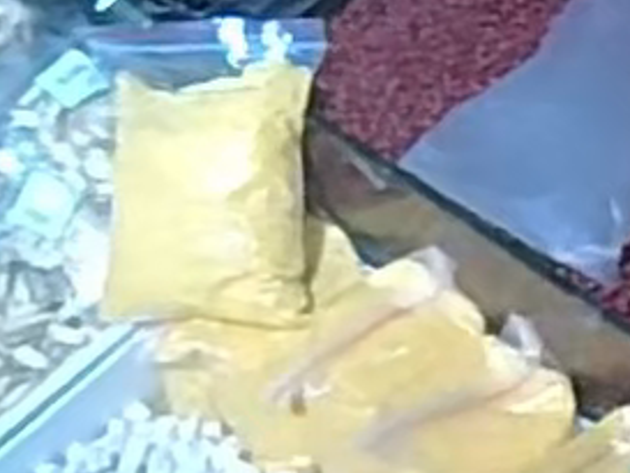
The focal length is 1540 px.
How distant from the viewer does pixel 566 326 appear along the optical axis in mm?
830

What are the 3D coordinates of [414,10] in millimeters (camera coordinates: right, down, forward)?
(60, -136, 927)

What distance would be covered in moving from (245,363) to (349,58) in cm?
19.5

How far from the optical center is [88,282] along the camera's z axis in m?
0.938

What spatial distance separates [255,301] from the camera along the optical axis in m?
0.850

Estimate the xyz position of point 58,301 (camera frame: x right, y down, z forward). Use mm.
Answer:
(-152, 38, 947)

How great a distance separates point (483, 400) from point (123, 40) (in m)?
0.303

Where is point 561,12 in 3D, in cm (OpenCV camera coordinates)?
(14.3, -13.1, 88.9)

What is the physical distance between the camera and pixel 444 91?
884 millimetres

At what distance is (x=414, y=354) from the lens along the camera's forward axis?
82.3cm

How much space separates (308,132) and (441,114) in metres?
0.076

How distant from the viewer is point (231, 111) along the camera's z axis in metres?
0.844

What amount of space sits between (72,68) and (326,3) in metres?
0.158

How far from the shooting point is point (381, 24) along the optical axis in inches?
36.40

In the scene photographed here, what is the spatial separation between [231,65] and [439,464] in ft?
0.822

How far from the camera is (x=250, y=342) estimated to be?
845 millimetres

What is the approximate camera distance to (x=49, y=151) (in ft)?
3.096

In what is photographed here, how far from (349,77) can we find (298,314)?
0.486 ft
